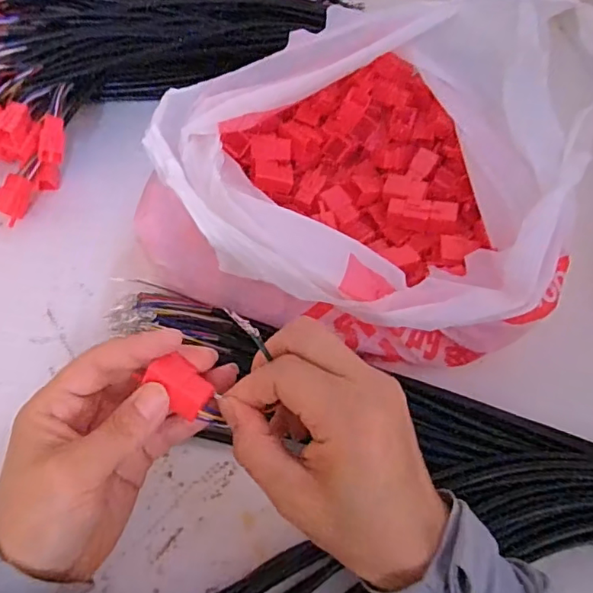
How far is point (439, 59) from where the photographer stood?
0.399 meters

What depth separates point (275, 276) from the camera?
1.029 ft

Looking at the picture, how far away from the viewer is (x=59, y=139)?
38.9 centimetres

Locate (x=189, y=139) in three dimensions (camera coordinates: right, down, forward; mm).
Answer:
(-69, -102, 342)

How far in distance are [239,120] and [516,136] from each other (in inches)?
7.68

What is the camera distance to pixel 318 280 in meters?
0.314

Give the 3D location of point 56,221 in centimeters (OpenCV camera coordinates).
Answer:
(-18.5, -5.8, 40.9)

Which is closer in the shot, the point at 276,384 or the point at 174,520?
the point at 276,384

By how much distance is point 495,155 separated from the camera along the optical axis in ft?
1.249

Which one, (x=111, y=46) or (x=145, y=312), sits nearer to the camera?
(x=145, y=312)

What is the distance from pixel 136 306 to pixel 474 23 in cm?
31.8

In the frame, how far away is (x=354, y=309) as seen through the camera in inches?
12.66

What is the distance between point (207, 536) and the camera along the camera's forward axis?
0.305 meters

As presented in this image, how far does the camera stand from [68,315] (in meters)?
0.367

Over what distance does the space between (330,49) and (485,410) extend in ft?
0.870

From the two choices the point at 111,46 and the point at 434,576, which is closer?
the point at 434,576

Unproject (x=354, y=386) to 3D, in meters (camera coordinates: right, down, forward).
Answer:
(0.024, 0.037, 0.223)

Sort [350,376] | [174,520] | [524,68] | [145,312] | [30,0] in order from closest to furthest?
[350,376] < [174,520] < [145,312] < [524,68] < [30,0]

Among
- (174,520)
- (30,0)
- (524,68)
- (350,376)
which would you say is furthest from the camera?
(30,0)

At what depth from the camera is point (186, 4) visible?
449 millimetres

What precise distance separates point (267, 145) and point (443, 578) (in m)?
0.294

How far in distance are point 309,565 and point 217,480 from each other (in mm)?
69

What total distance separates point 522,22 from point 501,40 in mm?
18
